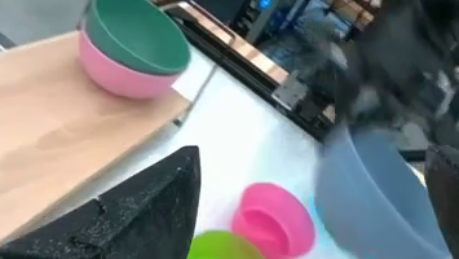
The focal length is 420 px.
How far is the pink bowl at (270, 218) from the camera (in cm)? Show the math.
Actual size ~ 11.6 cm
Edges: (243, 196), (306, 252)
Size in the image = sqrt((306 - 243)**2 + (252 - 196)**2) = 84 px
Depth = focal length * actual size / size in the image = 420 * 11.6 / 84 = 58.0 cm
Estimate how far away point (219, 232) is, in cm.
49.4
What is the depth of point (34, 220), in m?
0.396
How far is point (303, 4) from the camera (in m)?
3.157
